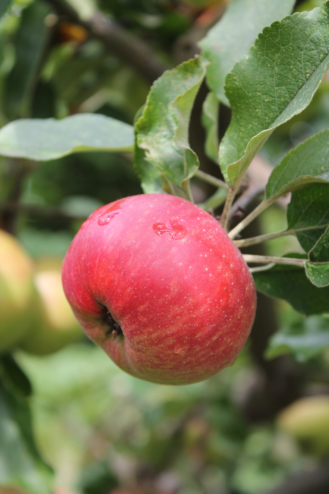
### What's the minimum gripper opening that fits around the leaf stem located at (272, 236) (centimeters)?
0.2 cm.

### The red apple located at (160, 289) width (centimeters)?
6.9 cm.

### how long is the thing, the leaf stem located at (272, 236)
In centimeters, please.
3.4 cm.

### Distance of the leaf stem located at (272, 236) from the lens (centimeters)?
27.1 cm.

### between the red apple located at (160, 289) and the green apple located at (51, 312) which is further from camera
The green apple.

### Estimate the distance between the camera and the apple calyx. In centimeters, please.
27.6 cm.

